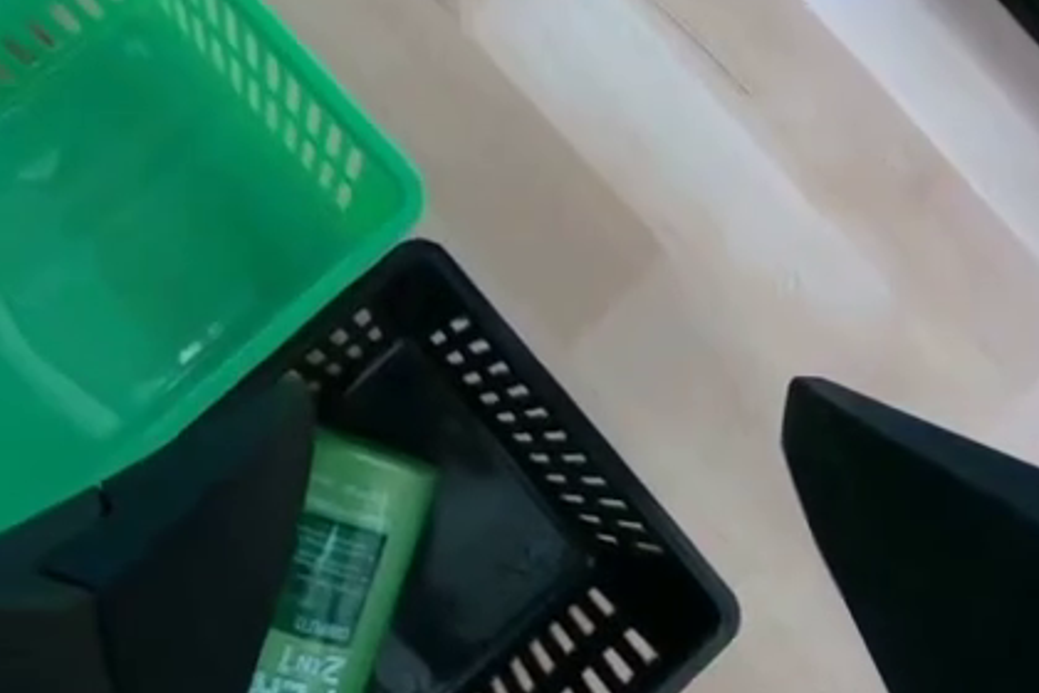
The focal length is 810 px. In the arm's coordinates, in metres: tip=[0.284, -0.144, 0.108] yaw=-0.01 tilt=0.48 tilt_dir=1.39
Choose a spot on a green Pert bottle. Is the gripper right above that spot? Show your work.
Green Pert bottle: at (372, 488)
Spot straight below the gripper: (500, 408)
Offset right in the picture ≈ -0.032 m
Offset up in the picture ≈ -0.019 m
Picture right, in the arm's axes = (cos(yaw), sin(yaw)) = (cos(-0.01), sin(-0.01)) = (1.000, -0.010)
Picture up, in the arm's axes = (-sin(yaw), cos(yaw)) = (0.010, 1.000)
Move = offset right · picture right + offset up · picture up = -0.032 · (1.000, -0.010) + (-0.019) · (0.010, 1.000) = (-0.032, -0.019) m
Goal = tip + move = (0.284, -0.144) + (-0.032, -0.019) = (0.252, -0.163) m
Distance to move = √((-0.032)² + (-0.019)²) = 0.037 m
Lined up (within 0.02 m)? 0.037 ≥ 0.02, so no
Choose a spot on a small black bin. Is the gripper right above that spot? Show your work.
Small black bin: at (570, 605)
Spot straight below the gripper: (500, 408)
Offset right in the picture ≈ 0.021 m
Offset up in the picture ≈ -0.053 m
Picture right, in the arm's axes = (cos(yaw), sin(yaw)) = (cos(-0.01), sin(-0.01)) = (1.000, -0.010)
Picture up, in the arm's axes = (-sin(yaw), cos(yaw)) = (0.010, 1.000)
Move = offset right · picture right + offset up · picture up = 0.021 · (1.000, -0.010) + (-0.053) · (0.010, 1.000) = (0.020, -0.053) m
Goal = tip + move = (0.284, -0.144) + (0.020, -0.053) = (0.304, -0.197) m
Distance to move = √(0.020² + (-0.053)²) = 0.057 m
Lined up (within 0.02 m)? 0.057 ≥ 0.02, so no
